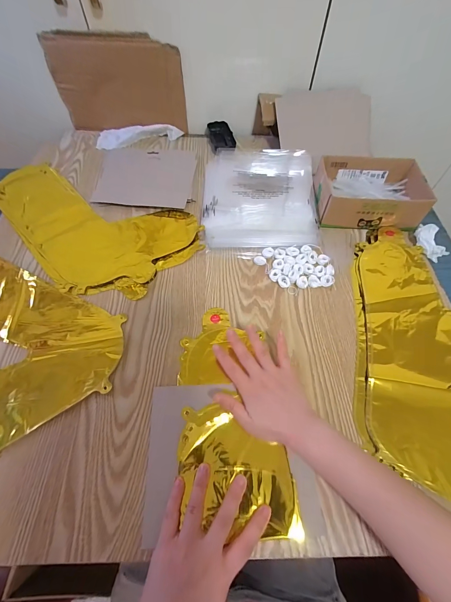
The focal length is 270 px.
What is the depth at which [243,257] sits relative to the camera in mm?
483

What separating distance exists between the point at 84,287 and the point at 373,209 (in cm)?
51.7

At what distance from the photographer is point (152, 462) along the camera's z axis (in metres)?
0.321

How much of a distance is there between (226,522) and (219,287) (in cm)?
30.6

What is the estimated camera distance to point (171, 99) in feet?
2.091

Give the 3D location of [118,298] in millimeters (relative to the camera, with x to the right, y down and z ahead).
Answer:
(-173, -3, 438)

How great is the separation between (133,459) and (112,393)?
87 mm

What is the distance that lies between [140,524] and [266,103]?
0.789m

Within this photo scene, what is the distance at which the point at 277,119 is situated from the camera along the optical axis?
0.617 metres

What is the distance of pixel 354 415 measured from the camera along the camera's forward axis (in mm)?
352

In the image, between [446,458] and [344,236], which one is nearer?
[446,458]

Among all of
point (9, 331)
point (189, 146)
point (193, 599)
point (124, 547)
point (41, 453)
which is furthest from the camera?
point (189, 146)

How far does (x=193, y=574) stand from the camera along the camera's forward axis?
256mm

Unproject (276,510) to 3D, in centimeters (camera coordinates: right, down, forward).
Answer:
(5.7, 23.2, 29.9)

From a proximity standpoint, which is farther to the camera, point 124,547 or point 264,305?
point 264,305

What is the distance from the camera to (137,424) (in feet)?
1.123

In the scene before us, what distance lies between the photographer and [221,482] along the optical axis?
31.5cm

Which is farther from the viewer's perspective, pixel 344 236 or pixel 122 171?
pixel 122 171

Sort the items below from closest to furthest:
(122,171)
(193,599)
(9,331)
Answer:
1. (193,599)
2. (9,331)
3. (122,171)

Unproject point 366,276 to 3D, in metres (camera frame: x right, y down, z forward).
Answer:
(0.242, -0.042, 0.463)

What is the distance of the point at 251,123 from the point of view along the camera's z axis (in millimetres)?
708

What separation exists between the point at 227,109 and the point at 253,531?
821 millimetres

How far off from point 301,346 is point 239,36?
27.44 inches
